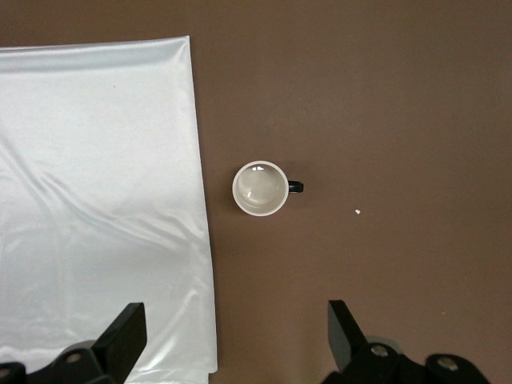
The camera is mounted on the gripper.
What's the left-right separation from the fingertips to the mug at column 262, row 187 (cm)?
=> 2.3 centimetres right.
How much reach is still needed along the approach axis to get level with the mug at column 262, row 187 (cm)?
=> 44.6 centimetres.
